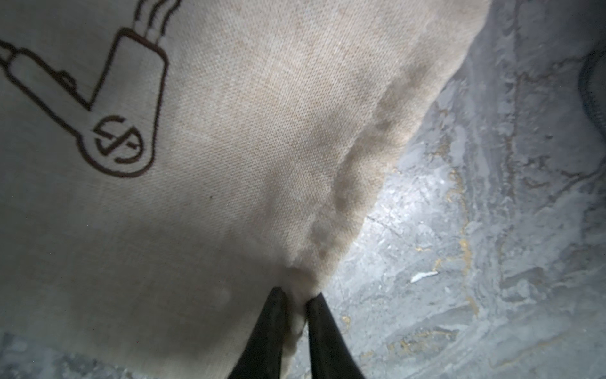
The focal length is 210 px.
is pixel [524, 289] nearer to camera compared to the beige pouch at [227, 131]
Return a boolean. False
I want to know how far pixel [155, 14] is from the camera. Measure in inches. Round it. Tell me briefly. The depth of pixel [155, 14] is 3 in.
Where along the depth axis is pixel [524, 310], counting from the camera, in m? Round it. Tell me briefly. From where the picture was taken, pixel [524, 310] is about 0.13 m away.
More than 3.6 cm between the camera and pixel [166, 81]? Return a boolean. True
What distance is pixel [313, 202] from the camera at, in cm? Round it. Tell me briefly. Pixel [313, 202] is at a depth of 10 cm.
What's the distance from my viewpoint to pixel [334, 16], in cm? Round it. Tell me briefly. The z-distance from the camera to pixel [334, 16] is 8 cm.
